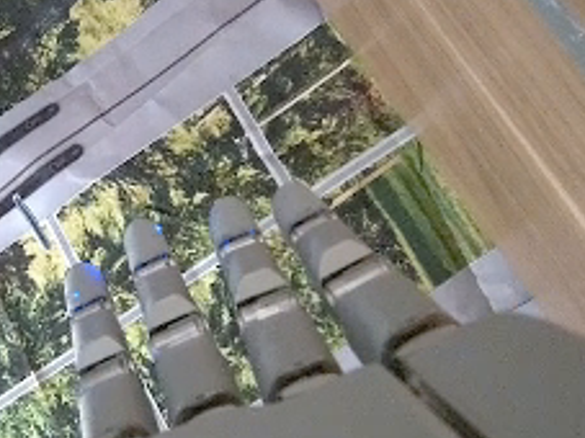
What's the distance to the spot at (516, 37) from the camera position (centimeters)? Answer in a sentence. From the lens, the spot at (516, 37) is about 30.6 centimeters away.
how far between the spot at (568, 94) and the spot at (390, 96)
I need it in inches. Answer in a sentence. A string stretched from the spot at (568, 94) to the spot at (390, 96) would measure 9.0 inches.
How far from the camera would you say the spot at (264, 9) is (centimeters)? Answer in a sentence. The estimated depth of the spot at (264, 9) from the camera is 53.3 centimeters.
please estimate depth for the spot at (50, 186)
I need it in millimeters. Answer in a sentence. From where the picture was taken, the spot at (50, 186) is about 500 millimeters away.
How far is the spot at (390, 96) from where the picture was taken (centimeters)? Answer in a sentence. The spot at (390, 96) has a depth from the camera of 52.3 centimeters.
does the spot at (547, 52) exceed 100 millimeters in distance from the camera Yep
